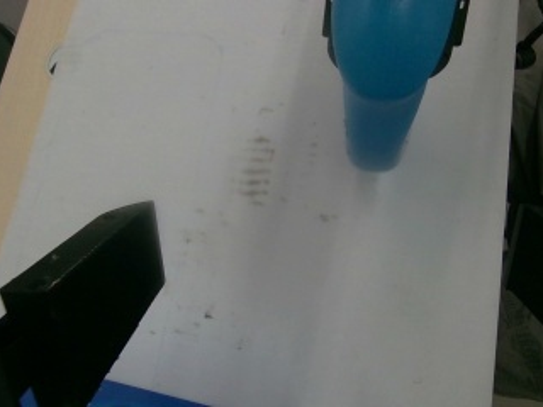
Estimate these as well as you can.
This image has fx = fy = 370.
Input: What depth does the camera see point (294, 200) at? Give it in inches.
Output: about 14.3 in
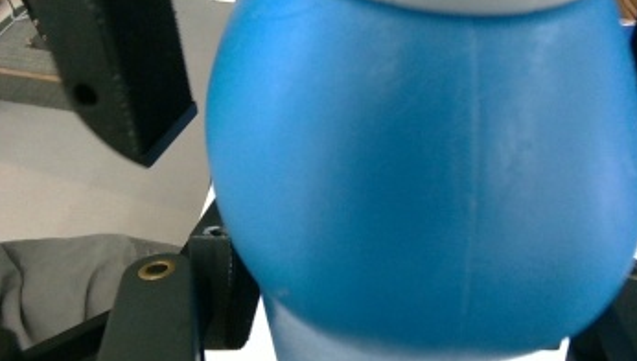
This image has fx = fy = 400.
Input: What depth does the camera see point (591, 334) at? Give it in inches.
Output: about 2.6 in
